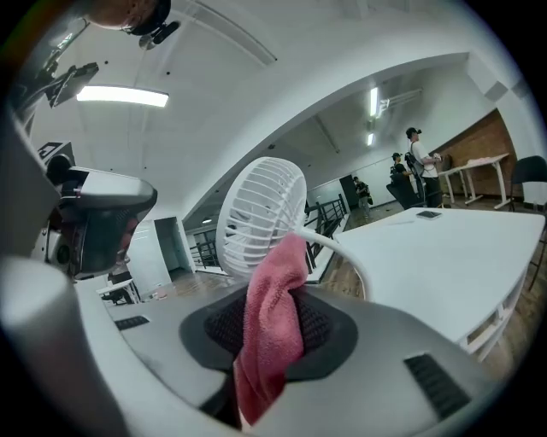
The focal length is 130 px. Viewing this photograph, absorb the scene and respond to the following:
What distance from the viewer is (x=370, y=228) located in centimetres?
63.9

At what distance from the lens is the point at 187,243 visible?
429.1 cm

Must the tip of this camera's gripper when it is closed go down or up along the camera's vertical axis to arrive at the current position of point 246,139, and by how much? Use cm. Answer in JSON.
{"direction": "up", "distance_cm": 131.8}

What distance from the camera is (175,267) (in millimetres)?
4475

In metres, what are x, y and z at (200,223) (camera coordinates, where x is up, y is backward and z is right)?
(-0.292, -5.486, -3.307)

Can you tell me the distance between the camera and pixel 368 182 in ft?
15.786

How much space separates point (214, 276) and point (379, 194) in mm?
6900

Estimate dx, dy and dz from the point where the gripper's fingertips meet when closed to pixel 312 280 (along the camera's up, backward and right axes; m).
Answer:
(-0.754, -1.390, 0.515)

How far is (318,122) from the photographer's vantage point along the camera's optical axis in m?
3.234

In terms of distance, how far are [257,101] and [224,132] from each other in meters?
0.924

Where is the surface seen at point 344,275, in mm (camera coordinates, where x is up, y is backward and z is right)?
(-754, -1450, 923)

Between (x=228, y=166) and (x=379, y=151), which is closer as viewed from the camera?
(x=228, y=166)

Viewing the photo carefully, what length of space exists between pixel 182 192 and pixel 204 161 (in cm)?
205.7

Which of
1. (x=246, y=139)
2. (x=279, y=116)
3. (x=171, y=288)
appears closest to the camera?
(x=279, y=116)

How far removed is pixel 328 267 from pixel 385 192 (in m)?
5.132

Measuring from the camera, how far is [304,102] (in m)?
1.253

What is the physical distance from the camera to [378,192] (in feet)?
15.215

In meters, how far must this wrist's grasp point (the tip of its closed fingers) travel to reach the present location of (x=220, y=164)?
2.752

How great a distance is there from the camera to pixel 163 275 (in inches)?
133.39

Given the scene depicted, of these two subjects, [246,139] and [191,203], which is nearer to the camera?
[246,139]

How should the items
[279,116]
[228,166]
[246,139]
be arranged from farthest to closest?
[228,166] > [246,139] > [279,116]

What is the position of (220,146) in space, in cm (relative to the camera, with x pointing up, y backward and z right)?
(143.5, -232.4, -104.1)

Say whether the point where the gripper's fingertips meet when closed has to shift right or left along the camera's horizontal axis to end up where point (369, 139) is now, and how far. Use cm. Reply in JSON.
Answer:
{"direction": "right", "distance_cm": 363.1}

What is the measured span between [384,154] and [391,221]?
591.4 centimetres

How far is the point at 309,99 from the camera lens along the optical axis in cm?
120.6

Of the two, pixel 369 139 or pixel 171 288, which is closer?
pixel 171 288

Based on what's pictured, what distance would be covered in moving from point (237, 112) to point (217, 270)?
3.880 meters
